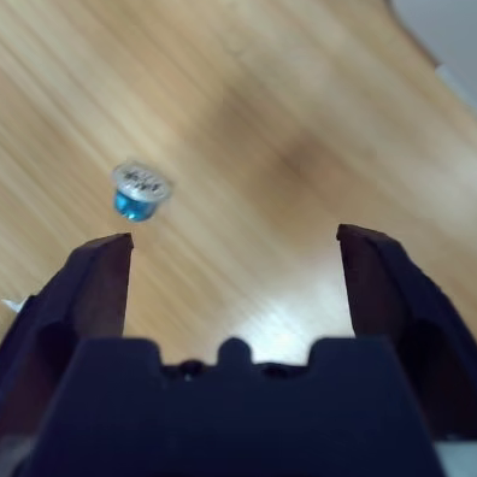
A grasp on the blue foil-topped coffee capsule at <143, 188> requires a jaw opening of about 3.5cm.
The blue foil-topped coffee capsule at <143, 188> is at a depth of 21.8cm.
